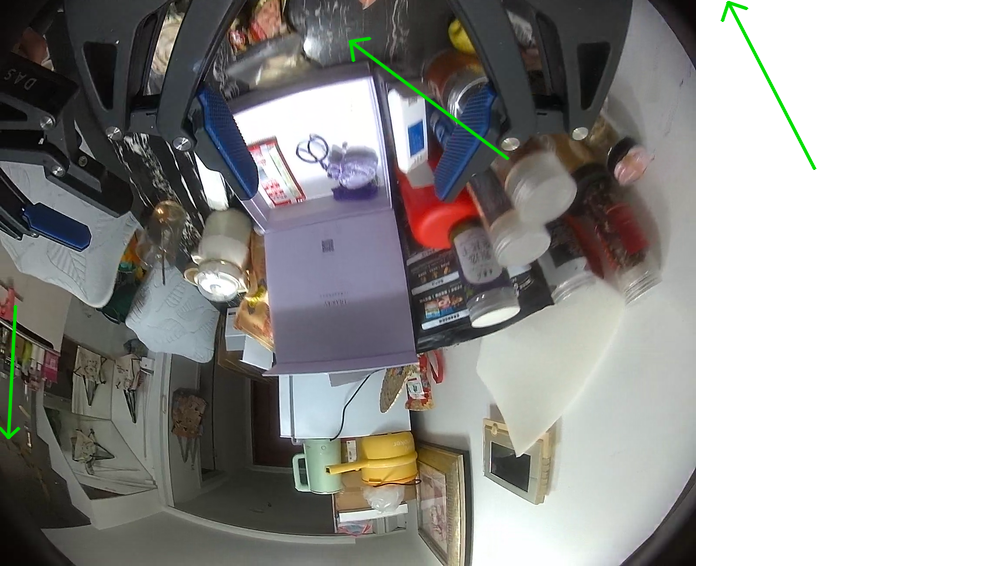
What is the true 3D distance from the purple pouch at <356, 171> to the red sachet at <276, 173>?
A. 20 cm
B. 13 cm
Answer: B
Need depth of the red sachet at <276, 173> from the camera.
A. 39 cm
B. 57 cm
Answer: A
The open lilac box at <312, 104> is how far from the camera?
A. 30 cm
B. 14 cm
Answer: A
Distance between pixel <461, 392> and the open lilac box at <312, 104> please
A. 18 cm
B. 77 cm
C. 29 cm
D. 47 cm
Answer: B
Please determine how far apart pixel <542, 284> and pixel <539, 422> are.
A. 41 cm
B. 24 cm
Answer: B
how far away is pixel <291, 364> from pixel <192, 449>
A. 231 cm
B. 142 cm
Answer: A
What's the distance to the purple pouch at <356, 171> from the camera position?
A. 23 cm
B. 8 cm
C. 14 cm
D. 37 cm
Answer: D
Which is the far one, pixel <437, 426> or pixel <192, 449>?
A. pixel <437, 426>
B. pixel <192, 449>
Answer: B
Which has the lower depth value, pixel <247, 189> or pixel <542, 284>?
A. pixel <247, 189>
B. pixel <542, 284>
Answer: A
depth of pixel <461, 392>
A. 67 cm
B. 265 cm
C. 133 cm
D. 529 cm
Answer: A
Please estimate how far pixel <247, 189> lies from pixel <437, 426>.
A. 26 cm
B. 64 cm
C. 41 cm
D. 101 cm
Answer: D
